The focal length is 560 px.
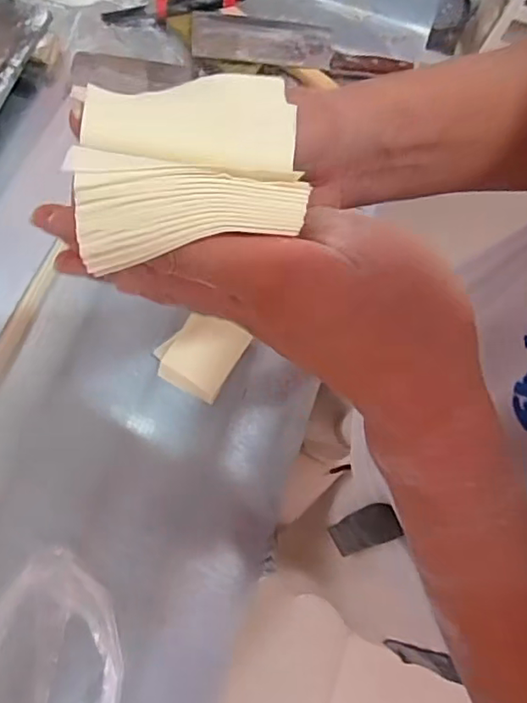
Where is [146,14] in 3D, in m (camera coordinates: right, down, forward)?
(-0.191, -0.534, 0.844)

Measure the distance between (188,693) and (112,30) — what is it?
0.911 metres

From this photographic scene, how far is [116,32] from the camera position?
2.741ft

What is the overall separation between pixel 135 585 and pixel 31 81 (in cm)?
72.6

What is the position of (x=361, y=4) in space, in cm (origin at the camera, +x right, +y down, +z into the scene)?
(14.8, -56.6, 93.1)

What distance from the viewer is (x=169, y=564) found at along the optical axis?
60.5cm

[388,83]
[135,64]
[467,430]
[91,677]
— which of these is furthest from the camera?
[135,64]

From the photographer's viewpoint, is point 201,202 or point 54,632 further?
point 54,632

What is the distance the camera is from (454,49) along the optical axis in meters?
2.058

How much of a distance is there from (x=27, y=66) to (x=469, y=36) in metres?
1.695

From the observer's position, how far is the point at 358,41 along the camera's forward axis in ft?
2.912

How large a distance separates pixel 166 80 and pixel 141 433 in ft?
1.736

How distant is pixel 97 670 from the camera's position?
566 millimetres

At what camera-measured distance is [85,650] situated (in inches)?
22.36

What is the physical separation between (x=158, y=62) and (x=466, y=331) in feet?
2.569

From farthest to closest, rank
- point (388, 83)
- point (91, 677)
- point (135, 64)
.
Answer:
point (135, 64) > point (91, 677) > point (388, 83)

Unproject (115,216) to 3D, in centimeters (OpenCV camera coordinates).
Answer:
(-5.8, -5.1, 20.3)

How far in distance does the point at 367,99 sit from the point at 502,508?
0.198 m

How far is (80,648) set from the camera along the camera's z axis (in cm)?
56.7

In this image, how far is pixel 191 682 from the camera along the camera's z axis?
57.5 centimetres

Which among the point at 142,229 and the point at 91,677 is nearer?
the point at 142,229

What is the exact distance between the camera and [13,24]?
0.748 metres

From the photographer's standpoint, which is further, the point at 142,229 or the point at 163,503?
the point at 163,503
